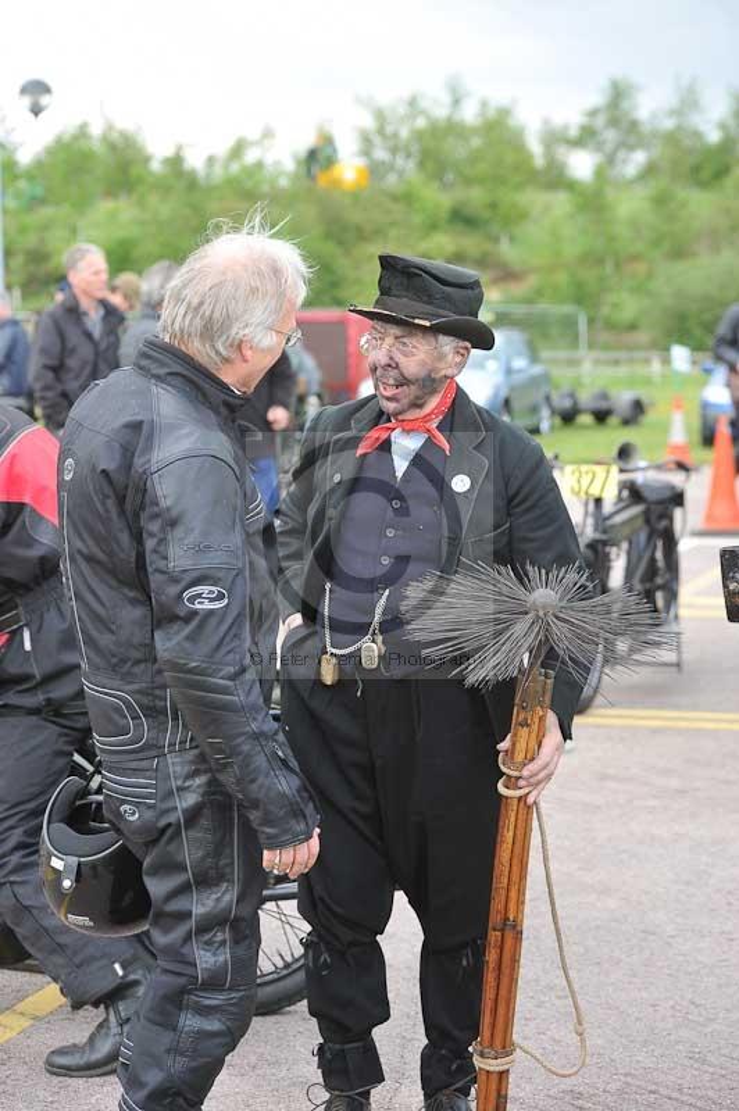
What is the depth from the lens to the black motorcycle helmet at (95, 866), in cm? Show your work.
Opposite edges: (70, 775), (116, 937)
Physical span parallel to the image plane ≈ 36.6 cm
Apparent span = √((116 - 70)² + (937 - 775)²) = 168 px
Focal length ≈ 1670 px
Distance from the camera = focal length × physical span / apparent span = 1670 × 36.6 / 168 = 363.8 cm
